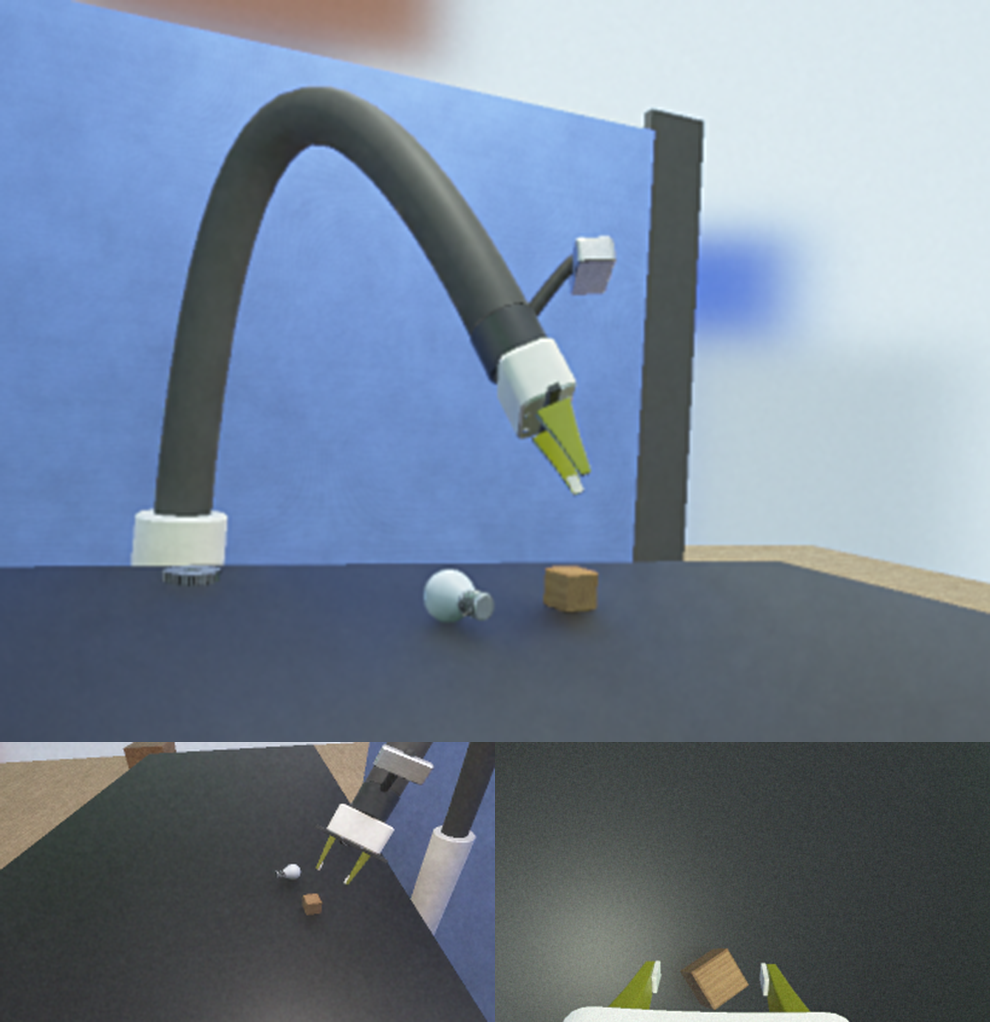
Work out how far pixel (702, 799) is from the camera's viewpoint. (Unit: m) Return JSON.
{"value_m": 0.291}
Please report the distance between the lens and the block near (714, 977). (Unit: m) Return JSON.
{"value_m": 0.243}
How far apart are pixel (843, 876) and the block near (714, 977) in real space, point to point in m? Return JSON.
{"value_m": 0.151}
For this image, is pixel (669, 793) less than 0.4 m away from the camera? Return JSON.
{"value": true}
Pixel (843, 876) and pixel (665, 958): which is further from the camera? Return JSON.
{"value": "pixel (843, 876)"}
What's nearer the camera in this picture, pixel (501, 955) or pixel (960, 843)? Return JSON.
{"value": "pixel (501, 955)"}
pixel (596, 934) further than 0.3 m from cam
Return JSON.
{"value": false}
